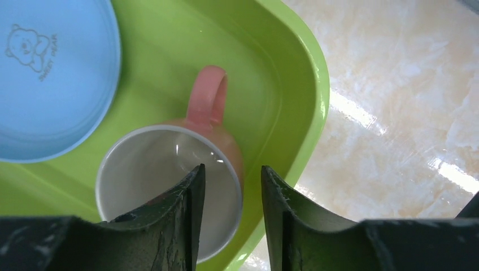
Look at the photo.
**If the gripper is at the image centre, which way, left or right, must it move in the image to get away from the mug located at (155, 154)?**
right

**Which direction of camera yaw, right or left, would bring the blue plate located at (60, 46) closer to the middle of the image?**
left

